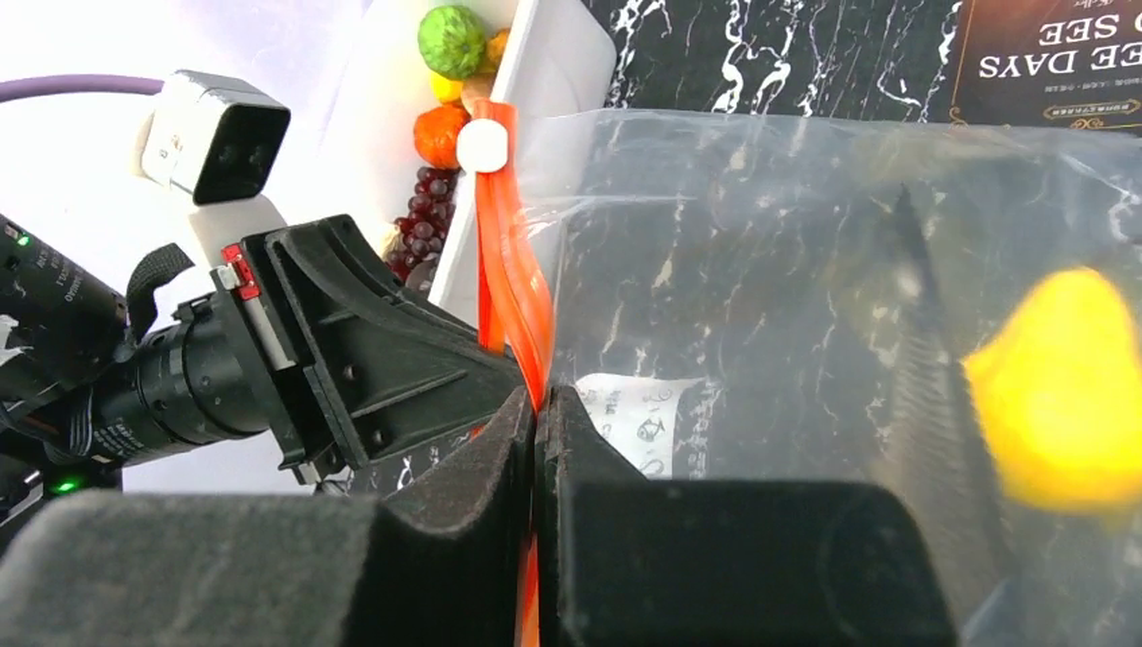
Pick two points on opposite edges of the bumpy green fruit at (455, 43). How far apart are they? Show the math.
Actual span ≈ 7.1 cm
Opposite edges: (418, 43), (485, 43)
Span in the image = 485 - 418 = 67 px
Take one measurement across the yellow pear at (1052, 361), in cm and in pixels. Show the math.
Actual span ≈ 12.7 cm
Opposite edges: (1052, 275), (1052, 511)
Span in the image = 511 - 275 = 236 px
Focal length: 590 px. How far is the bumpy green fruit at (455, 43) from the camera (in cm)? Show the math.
Distance from the camera = focal length * actual span / span in the image = 590 * 7.1 / 67 = 62.5 cm
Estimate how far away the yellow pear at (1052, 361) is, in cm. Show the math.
Distance from the camera = focal length * actual span / span in the image = 590 * 12.7 / 236 = 31.8 cm
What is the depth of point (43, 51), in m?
0.516
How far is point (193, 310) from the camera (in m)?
0.245
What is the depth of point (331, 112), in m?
0.695
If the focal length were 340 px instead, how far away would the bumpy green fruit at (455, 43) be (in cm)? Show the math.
Distance from the camera = focal length * actual span / span in the image = 340 * 7.1 / 67 = 36.0 cm
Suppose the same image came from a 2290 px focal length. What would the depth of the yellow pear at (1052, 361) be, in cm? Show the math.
Distance from the camera = focal length * actual span / span in the image = 2290 * 12.7 / 236 = 123.2 cm
